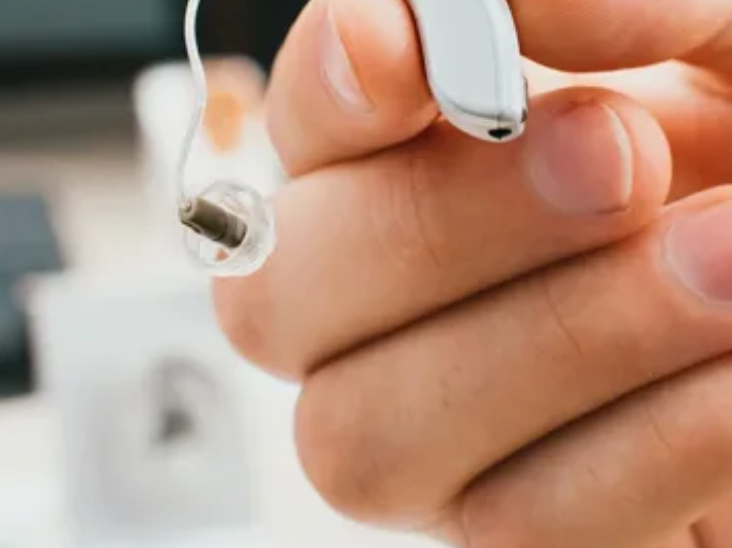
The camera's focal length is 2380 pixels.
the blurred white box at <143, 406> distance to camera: 0.944 m.
